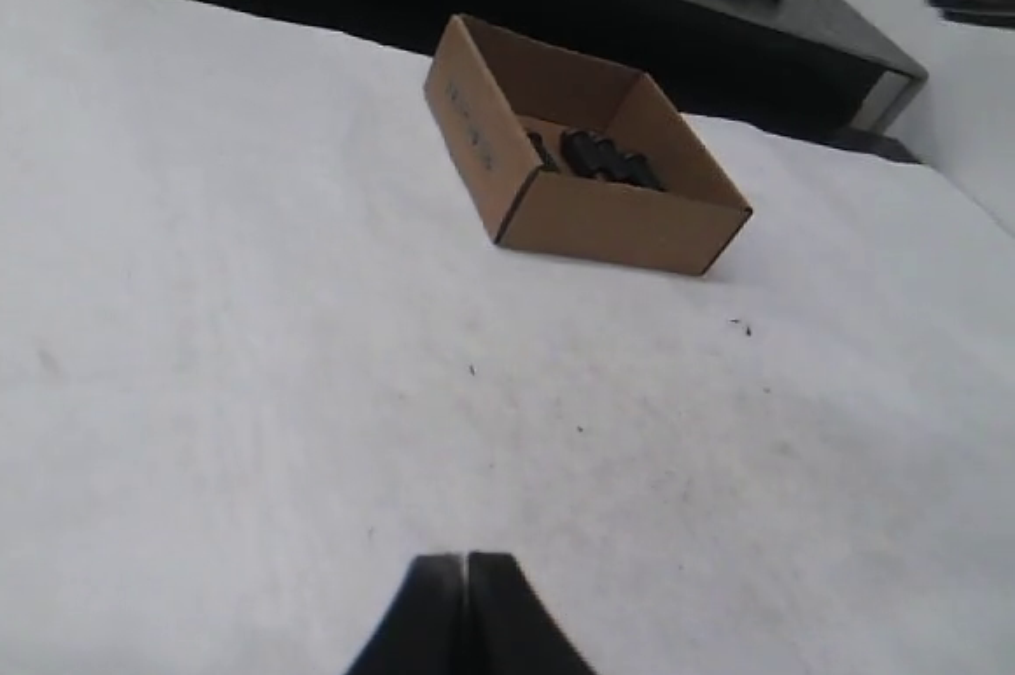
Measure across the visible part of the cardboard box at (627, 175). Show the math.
Physical size ≈ 19.3 cm
Edge pixels: (435, 115), (749, 214)
Size in pixels = √((749 - 435)² + (214 - 115)²) = 329 px
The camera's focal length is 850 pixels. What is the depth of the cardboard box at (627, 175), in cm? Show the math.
Depth = focal length · physical size / size in pixels = 850 · 19.3 / 329 = 49.9 cm
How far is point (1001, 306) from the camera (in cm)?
69.2
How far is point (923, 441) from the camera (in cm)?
49.5
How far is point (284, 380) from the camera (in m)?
0.333
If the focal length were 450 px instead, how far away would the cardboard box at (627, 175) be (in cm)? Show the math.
Depth = focal length · physical size / size in pixels = 450 · 19.3 / 329 = 26.4 cm
